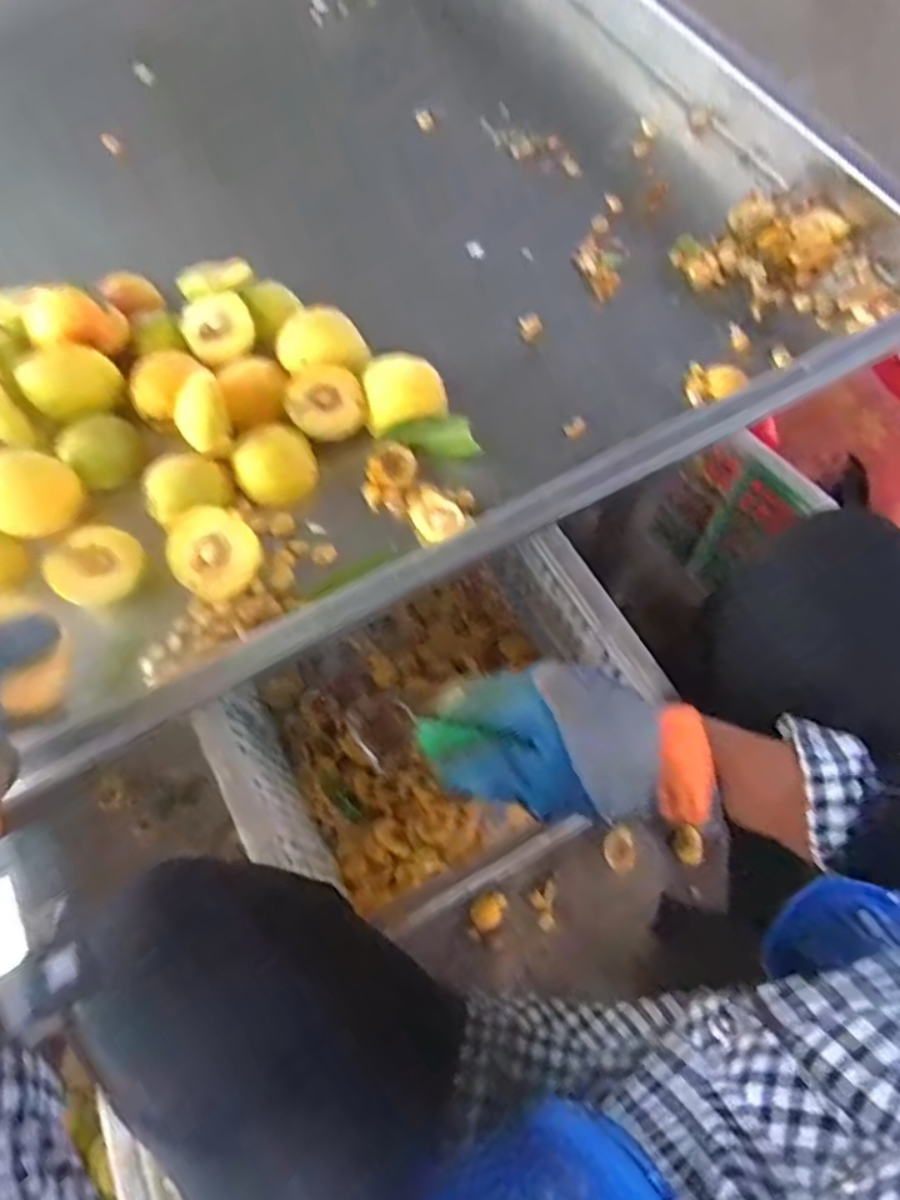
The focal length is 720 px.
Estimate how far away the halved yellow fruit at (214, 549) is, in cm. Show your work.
Opposite edges: (165, 555), (264, 555)
Real size ≈ 6.7 cm
Apparent size = 264 − 165 = 99 px
Depth = focal length × real size / apparent size = 720 × 6.7 / 99 = 48.7 cm
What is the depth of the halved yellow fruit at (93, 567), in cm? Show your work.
Opposite edges: (41, 567), (146, 567)
Real size ≈ 7.3 cm
Apparent size = 146 − 41 = 105 px
Depth = focal length × real size / apparent size = 720 × 7.3 / 105 = 50.1 cm
